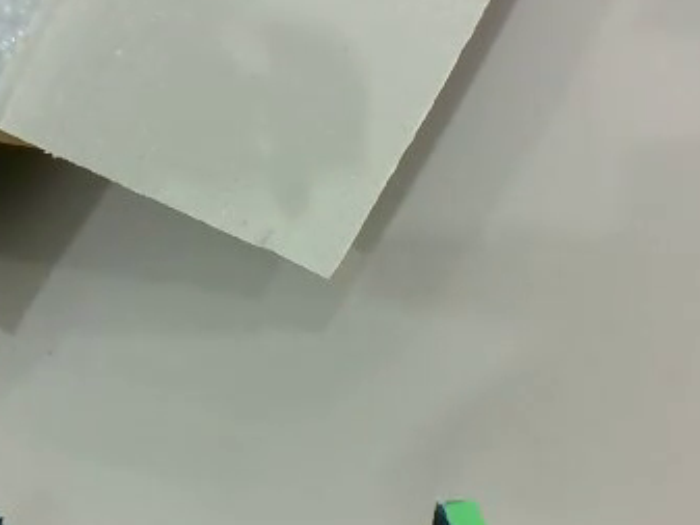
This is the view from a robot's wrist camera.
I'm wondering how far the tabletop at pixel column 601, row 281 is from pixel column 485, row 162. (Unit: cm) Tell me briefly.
About 6.6 cm.

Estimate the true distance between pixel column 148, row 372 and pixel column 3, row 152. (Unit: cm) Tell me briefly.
Looks like 11.4 cm.

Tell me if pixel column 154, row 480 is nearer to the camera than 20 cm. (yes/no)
no

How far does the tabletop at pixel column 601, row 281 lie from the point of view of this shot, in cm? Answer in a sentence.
I'd estimate 29.2 cm.

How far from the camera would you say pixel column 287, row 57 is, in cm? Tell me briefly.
Roughly 23.4 cm.

